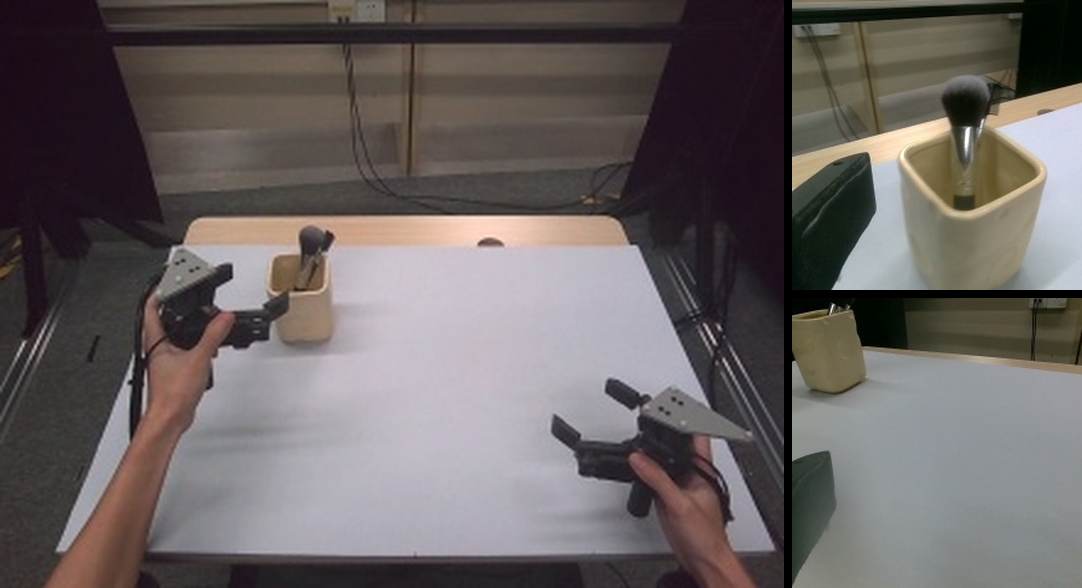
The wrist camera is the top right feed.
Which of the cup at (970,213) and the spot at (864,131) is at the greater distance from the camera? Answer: The spot at (864,131) is the more distant one.
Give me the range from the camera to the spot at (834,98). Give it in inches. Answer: Roughly 53.9 in.
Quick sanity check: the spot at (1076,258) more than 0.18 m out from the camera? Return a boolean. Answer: true
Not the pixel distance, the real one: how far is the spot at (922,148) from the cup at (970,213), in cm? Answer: roughly 7.2 cm
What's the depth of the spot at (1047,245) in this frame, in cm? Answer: About 24.4 cm from the camera.
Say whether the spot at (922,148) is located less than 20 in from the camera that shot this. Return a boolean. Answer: true
